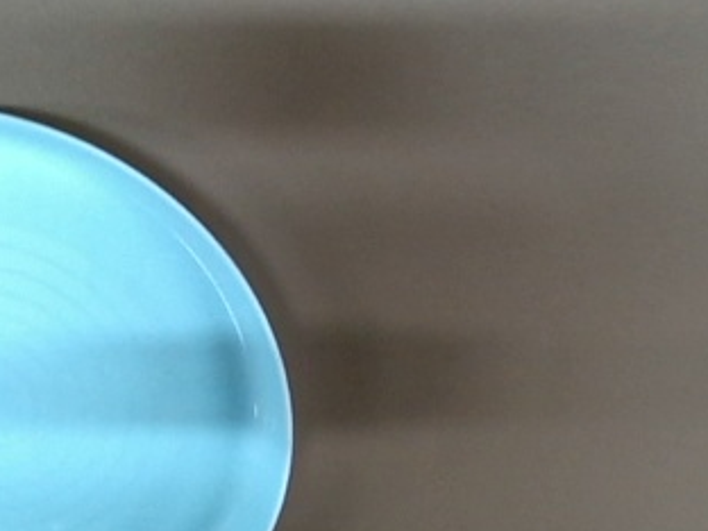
the point at (203, 144) distance from lens (metres):
0.241
the point at (182, 516) depth (metres):
0.275
the point at (434, 452) / the point at (203, 144) distance (metres):
0.120
viewer distance to the point at (352, 339) (metres):
0.263
distance between the point at (182, 516) and the point at (196, 434) (metres):
0.029
the point at (194, 146) range from camera (metres):
0.241
range to the point at (434, 452) (metres):
0.278
